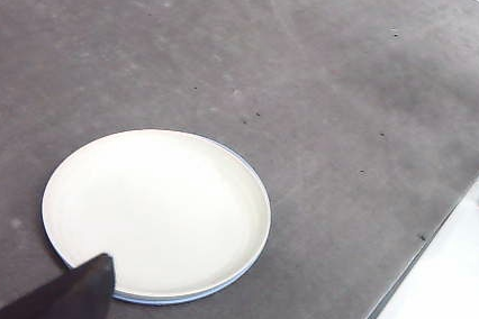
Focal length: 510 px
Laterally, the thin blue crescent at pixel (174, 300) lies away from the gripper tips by 113 mm to the left.
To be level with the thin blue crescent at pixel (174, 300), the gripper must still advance 262 mm.
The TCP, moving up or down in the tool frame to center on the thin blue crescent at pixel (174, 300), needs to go 213 mm down.
